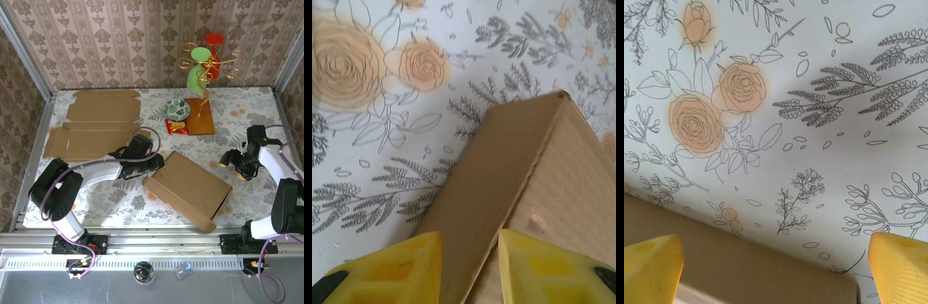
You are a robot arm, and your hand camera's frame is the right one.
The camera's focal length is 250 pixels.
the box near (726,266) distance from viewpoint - 15 cm
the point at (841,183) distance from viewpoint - 13 cm
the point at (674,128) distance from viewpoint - 16 cm
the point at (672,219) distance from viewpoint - 18 cm
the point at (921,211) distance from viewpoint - 13 cm
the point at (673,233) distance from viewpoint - 17 cm
